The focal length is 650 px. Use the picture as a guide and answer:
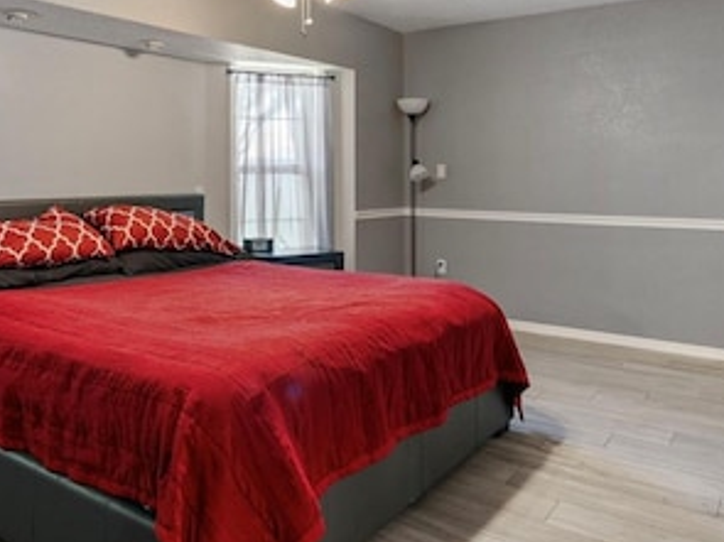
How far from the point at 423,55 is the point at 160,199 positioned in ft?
8.74

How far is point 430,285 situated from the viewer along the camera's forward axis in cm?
302

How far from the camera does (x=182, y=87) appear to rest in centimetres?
413

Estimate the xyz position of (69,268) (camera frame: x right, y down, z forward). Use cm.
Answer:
(-143, -2, 303)

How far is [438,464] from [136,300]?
4.49ft

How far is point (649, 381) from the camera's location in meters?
4.15

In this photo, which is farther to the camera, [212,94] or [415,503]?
[212,94]

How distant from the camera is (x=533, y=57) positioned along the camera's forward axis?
4.93 m

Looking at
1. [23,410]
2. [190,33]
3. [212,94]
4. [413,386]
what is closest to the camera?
[23,410]

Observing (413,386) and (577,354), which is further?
(577,354)

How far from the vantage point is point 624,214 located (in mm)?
4822

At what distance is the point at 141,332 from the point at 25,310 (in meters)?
0.58

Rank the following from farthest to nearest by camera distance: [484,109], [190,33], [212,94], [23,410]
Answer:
[484,109] > [212,94] > [190,33] > [23,410]

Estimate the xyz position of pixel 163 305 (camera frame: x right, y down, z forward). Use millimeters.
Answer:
(-805, 127, 2540)

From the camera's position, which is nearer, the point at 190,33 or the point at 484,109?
the point at 190,33

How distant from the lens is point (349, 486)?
2.15 metres

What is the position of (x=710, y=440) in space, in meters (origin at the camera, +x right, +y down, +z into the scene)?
(1.57, 0.74, 3.32)

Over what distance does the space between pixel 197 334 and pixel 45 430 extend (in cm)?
53

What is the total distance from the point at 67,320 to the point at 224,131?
248cm

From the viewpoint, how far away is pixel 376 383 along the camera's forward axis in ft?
7.32

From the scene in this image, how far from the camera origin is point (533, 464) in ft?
9.91

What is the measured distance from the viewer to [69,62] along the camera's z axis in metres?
3.44

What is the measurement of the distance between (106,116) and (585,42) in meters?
3.41
